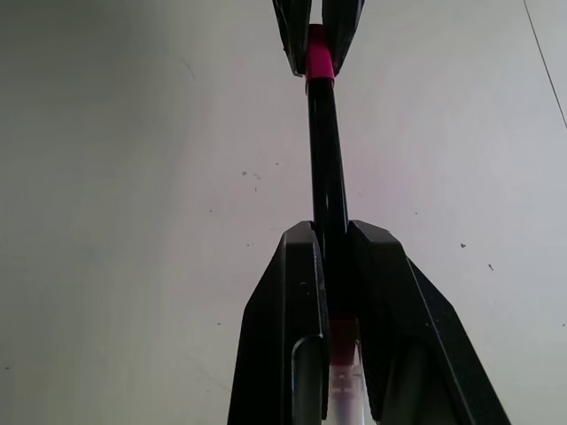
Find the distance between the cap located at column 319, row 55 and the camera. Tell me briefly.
The distance from the camera to the cap located at column 319, row 55 is 11.4 centimetres.
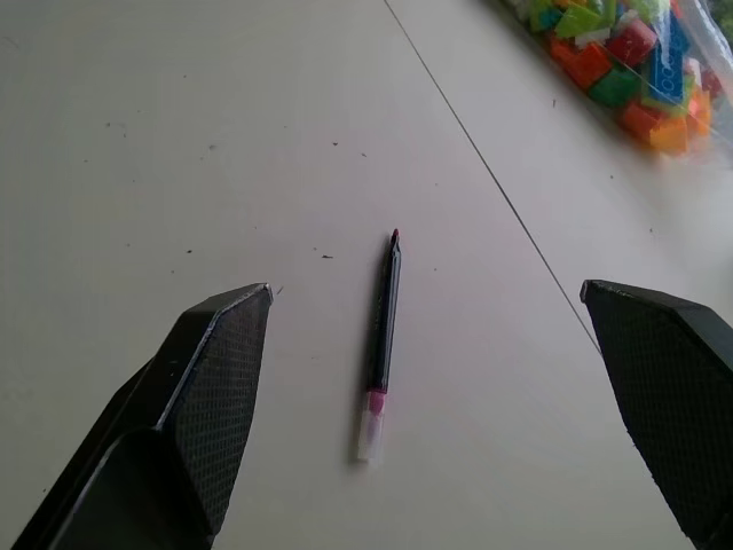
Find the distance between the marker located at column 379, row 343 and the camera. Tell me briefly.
The distance from the camera to the marker located at column 379, row 343 is 24.2 centimetres.
